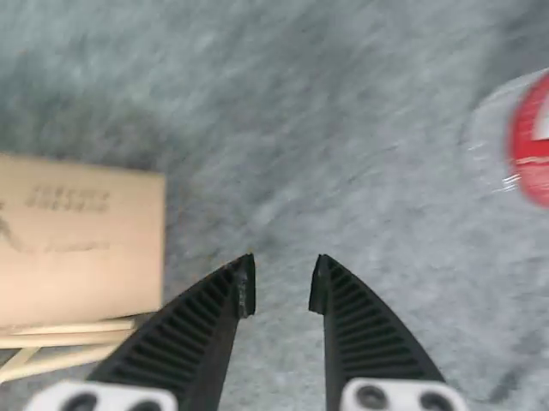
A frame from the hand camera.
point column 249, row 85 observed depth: 0.18m.
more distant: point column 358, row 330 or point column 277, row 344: Point column 277, row 344.
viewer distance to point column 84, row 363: 0.18m.
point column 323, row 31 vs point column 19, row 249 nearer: Point column 19, row 249.
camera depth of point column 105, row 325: 0.18m.
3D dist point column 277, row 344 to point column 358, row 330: 0.11m.
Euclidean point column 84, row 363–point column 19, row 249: 0.09m.
